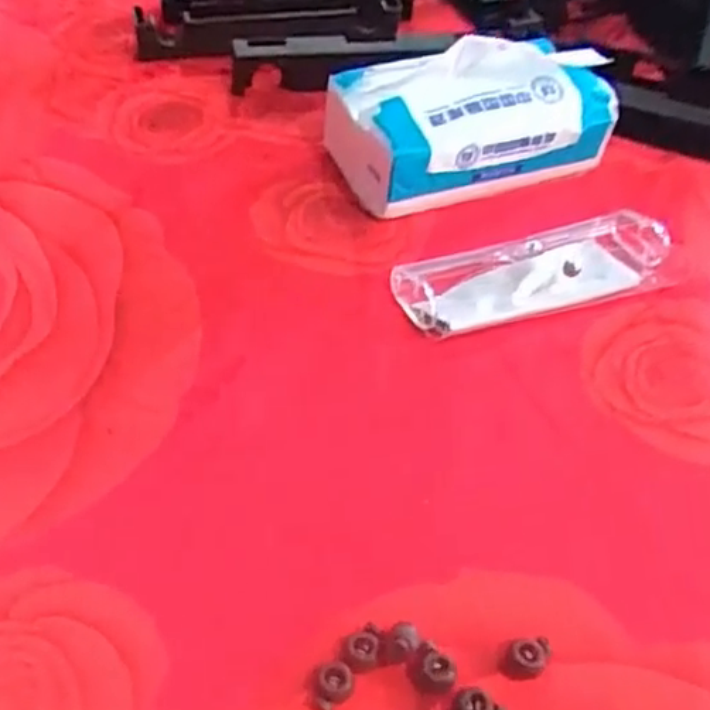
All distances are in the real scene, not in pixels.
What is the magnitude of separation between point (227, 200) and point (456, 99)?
14.7 centimetres

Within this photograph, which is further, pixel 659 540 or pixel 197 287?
pixel 197 287

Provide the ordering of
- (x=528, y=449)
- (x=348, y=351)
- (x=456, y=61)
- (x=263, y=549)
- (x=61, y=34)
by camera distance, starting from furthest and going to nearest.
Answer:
(x=61, y=34)
(x=456, y=61)
(x=348, y=351)
(x=528, y=449)
(x=263, y=549)

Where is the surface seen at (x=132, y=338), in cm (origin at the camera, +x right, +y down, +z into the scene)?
(-11.7, -0.8, 42.4)

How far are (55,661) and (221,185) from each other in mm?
310

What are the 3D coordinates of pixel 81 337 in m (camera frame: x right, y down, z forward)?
(-0.142, -0.008, 0.420)

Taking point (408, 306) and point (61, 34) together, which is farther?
point (61, 34)

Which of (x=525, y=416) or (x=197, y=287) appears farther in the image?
(x=197, y=287)

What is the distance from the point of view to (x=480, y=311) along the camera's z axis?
43.9 cm

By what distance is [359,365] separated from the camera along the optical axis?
16.49 inches

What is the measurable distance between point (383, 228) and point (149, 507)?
0.226m

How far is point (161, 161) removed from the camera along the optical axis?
0.534m

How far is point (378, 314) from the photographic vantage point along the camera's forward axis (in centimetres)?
44.5

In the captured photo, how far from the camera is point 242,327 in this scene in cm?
43.0

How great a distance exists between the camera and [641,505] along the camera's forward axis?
368 mm

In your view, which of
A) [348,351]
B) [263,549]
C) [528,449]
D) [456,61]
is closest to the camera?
[263,549]

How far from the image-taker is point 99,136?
21.48 inches

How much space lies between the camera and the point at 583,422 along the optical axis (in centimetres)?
39.9

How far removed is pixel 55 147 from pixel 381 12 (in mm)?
266

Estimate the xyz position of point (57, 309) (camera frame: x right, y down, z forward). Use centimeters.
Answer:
(-15.9, -2.3, 43.2)

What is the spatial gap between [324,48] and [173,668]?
0.438 meters

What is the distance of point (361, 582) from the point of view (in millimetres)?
336
